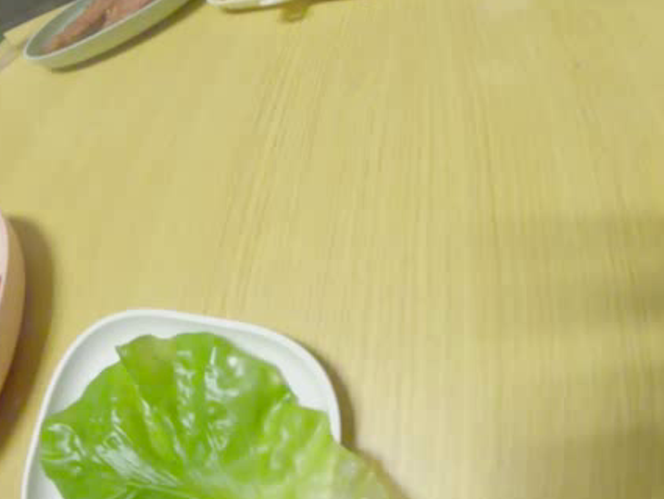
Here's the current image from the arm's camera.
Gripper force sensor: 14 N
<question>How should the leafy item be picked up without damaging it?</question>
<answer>Grip it lightly and lift slowly, since it is thin and can tear easily.</answer>
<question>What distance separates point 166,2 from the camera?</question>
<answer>Approximately 40.2 centimetres</answer>
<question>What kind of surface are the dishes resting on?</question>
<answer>They are on a light yellowish table with a wood-grain look.</answer>
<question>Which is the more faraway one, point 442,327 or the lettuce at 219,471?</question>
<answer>Point 442,327</answer>
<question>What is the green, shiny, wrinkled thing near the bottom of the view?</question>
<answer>A lettuce leaf</answer>
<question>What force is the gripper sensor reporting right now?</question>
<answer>The gripper force sensor reads 14 N.</answer>
